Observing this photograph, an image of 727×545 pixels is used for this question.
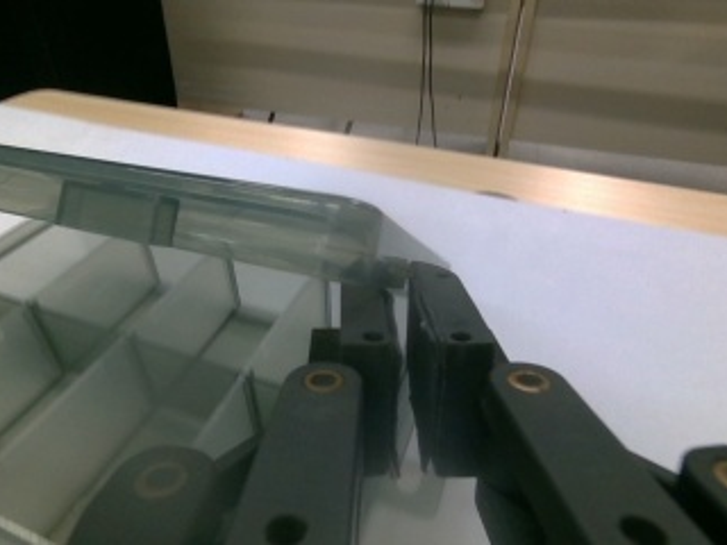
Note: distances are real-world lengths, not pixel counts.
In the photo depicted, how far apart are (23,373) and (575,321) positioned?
240mm

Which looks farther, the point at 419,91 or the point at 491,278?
the point at 419,91

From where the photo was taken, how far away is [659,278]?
26.4cm

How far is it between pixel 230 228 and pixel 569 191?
0.344 meters

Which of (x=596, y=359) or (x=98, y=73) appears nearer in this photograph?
(x=596, y=359)

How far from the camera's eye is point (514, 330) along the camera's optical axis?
0.762 ft

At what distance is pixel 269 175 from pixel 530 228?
181mm

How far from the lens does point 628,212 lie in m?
0.355

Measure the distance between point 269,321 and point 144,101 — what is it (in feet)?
3.902

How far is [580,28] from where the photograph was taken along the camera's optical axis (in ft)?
3.966

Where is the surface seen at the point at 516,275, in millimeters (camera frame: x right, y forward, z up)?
(81, 265, -2)

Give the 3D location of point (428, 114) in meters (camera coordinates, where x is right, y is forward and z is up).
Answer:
(0.191, 1.464, 0.467)

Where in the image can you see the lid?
[153,210]

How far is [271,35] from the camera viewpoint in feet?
4.822

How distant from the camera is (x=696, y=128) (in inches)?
49.22

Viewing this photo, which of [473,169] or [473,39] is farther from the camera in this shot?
[473,39]

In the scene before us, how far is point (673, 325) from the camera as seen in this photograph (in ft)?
0.772

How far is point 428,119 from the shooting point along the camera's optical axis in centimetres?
147.0
